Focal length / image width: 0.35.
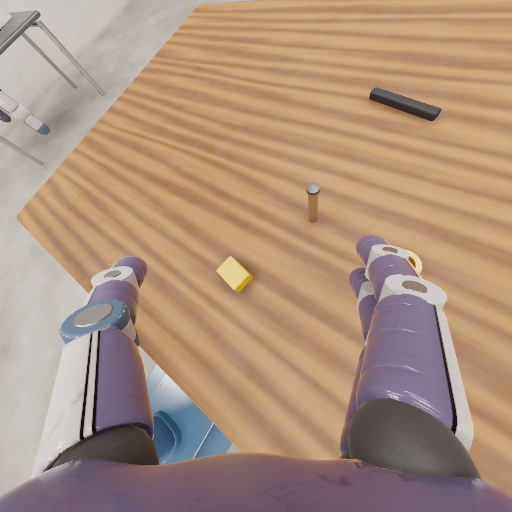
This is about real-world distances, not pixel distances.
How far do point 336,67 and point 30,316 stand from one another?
260.3 cm

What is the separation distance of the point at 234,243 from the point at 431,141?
41.6cm

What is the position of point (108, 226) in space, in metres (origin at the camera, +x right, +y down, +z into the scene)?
(-0.388, -0.078, 0.521)

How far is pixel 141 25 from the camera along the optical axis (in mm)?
3054

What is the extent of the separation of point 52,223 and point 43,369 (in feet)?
5.266

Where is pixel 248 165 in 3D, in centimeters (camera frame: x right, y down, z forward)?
(-1.8, -21.2, 46.4)

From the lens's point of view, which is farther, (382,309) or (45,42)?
(45,42)

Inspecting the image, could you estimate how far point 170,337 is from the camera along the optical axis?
376mm

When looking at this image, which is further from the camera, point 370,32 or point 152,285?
point 370,32

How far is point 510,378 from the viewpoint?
24.4 cm

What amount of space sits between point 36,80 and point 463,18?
204.66 inches

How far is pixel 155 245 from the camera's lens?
458mm

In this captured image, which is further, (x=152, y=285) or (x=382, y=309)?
(x=152, y=285)

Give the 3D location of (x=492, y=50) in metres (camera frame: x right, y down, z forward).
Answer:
(0.472, -0.411, 0.396)

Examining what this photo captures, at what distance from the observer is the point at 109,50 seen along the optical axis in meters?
3.063

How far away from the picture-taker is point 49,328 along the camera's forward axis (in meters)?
1.576

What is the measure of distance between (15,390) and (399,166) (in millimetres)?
2601

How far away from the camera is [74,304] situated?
1589mm

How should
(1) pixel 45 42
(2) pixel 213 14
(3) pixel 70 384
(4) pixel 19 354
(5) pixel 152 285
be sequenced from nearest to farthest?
(3) pixel 70 384 < (5) pixel 152 285 < (2) pixel 213 14 < (4) pixel 19 354 < (1) pixel 45 42

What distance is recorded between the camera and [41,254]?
189.8 centimetres

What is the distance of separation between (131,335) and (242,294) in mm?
291

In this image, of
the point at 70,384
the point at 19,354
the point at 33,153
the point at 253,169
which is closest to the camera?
the point at 70,384

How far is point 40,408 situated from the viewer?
1366 millimetres
